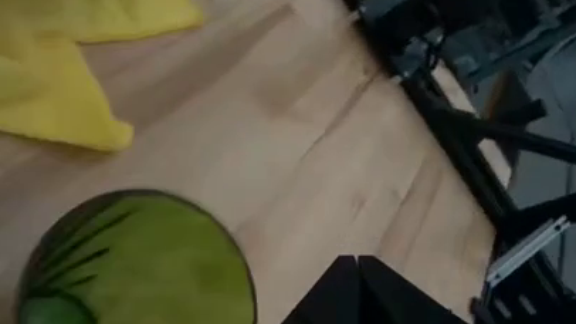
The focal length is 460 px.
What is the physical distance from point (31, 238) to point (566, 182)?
4.155 m

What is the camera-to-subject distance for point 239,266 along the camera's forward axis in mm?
201

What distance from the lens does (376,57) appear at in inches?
26.43

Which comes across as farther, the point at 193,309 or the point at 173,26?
the point at 173,26

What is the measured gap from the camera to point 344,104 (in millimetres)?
577

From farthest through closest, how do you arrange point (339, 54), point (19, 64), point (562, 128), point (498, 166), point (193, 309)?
point (562, 128) → point (498, 166) → point (339, 54) → point (19, 64) → point (193, 309)

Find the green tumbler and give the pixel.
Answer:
(136, 280)

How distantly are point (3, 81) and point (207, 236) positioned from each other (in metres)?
0.177

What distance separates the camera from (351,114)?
579 millimetres

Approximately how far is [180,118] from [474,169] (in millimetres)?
506

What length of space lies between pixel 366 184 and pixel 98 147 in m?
0.318

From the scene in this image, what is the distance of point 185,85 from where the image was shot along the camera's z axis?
422 millimetres

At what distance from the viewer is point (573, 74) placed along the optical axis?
441.4cm

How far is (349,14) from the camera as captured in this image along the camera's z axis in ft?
2.175

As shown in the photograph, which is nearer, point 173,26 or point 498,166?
point 173,26

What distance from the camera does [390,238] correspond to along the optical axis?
54.6 cm

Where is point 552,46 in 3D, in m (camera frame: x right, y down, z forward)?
(1.375, -0.600, 2.345)

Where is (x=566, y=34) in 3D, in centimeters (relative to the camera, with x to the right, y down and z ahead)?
(140.2, -63.8, 226.8)
